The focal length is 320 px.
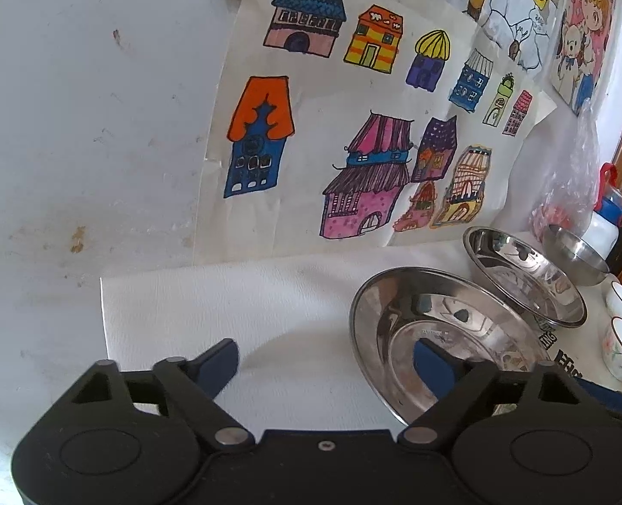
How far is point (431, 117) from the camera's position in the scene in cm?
24.3

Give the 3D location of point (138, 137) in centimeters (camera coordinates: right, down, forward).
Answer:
(-9.8, -6.6, 15.6)

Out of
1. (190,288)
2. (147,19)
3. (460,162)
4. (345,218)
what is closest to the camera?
(147,19)

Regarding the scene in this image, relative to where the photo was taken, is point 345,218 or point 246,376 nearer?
point 246,376

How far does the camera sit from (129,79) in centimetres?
13.4

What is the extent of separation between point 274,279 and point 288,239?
37mm

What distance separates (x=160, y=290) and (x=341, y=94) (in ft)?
0.579

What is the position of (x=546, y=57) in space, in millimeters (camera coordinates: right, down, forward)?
(287, -249, 263)

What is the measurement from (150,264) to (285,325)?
103 mm

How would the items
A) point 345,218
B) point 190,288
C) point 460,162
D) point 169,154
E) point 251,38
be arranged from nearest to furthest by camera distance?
point 251,38 < point 169,154 < point 190,288 < point 345,218 < point 460,162

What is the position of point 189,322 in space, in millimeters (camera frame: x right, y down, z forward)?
(-73, 41, 179)

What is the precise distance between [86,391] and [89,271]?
14.3cm

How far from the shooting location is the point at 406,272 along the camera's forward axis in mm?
227

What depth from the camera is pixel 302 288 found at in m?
0.229

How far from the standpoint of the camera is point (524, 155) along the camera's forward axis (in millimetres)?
364

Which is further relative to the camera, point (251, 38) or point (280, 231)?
point (280, 231)

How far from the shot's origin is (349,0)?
157 mm

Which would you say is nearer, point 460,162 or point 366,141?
point 366,141

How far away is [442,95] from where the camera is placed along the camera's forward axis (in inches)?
9.13

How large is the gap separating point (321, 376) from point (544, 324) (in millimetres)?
239

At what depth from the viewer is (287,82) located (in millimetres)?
178

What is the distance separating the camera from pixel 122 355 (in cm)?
14.7

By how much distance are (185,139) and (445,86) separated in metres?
0.207
